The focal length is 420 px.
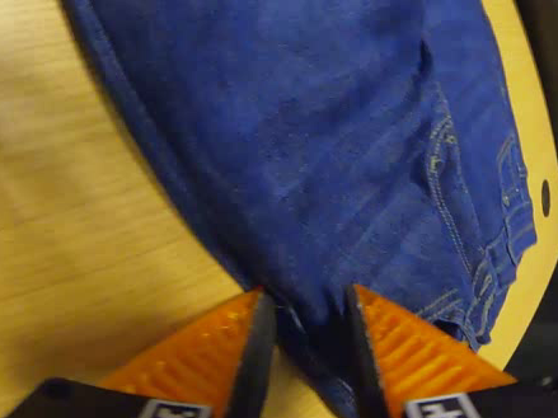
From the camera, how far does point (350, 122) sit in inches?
7.08

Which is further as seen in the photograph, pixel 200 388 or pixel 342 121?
pixel 342 121

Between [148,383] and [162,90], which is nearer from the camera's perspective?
[148,383]

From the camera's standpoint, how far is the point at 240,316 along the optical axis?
12.7 cm

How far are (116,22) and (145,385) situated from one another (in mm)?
117

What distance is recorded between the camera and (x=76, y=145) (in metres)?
0.108

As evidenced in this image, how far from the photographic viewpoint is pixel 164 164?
126 mm

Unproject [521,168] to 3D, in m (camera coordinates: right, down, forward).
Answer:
(0.251, -0.036, 0.367)

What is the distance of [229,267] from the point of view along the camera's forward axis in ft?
0.474

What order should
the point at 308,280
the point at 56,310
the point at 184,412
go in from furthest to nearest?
the point at 308,280 → the point at 56,310 → the point at 184,412

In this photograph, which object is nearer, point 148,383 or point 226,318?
point 148,383

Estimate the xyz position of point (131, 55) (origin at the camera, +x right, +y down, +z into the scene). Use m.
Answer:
(-0.047, -0.052, 0.112)

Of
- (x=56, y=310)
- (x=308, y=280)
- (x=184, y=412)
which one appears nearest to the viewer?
(x=184, y=412)

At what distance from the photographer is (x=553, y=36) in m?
0.470

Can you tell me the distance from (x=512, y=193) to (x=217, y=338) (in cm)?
33.7

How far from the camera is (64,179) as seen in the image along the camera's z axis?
106 mm

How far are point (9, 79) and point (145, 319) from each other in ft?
0.302

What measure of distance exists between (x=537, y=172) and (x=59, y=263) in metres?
0.545

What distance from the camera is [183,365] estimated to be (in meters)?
0.098

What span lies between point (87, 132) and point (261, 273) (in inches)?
3.17

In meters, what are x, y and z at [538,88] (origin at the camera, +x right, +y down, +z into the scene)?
(0.402, -0.190, 0.507)

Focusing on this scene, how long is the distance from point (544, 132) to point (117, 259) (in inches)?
23.99

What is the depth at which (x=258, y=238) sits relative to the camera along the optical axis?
0.464ft
